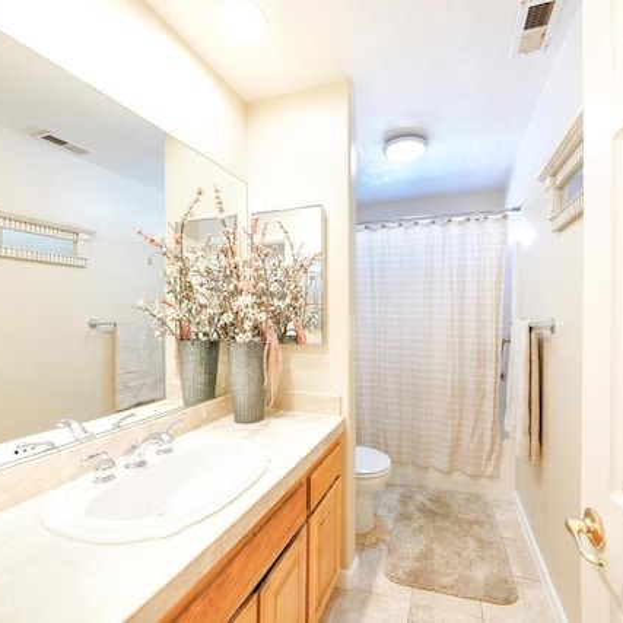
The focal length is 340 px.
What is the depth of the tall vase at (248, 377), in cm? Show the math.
Edge pixels: (246, 341), (250, 423)
Real size ≈ 36.0 cm
Apparent size = √((250 - 246)² + (423 - 341)²) = 82 px
Distance from the camera = focal length × real size / apparent size = 340 × 36.0 / 82 = 149.3 cm
